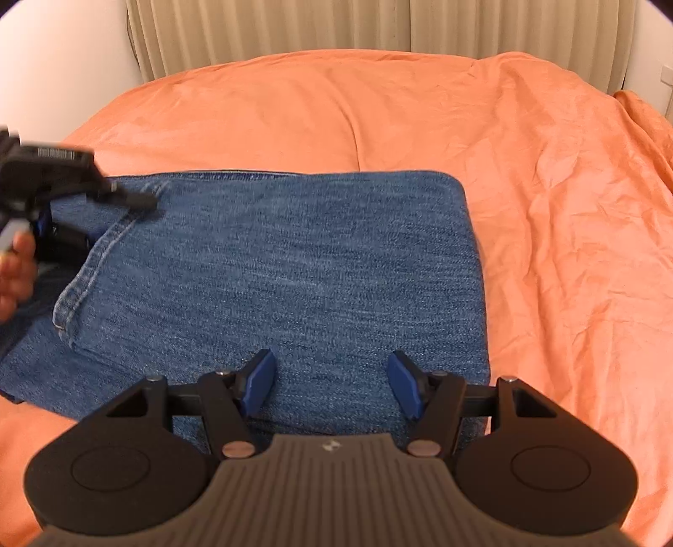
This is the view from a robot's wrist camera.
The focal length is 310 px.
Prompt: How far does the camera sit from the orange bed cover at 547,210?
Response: 21.6 cm

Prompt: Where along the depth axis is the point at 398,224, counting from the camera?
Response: 17.6 cm

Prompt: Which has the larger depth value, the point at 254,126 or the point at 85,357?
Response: The point at 254,126

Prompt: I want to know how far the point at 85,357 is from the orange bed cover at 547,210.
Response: 34.9 cm

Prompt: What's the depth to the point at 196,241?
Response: 18.5 cm

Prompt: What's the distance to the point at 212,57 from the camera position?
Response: 107.3 cm

